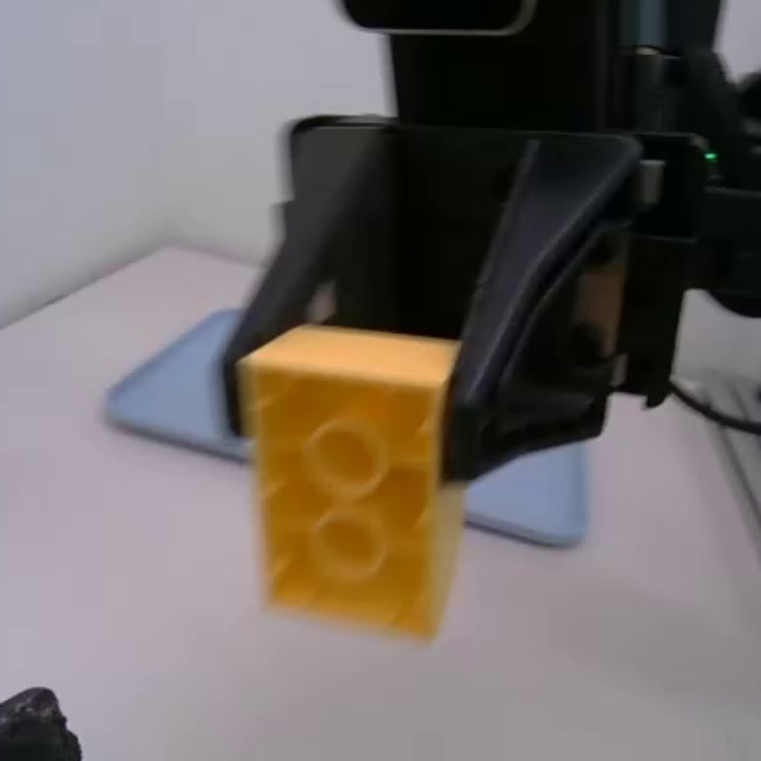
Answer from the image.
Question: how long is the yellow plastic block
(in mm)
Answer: 47 millimetres

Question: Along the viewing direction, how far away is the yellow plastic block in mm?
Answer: 115 millimetres

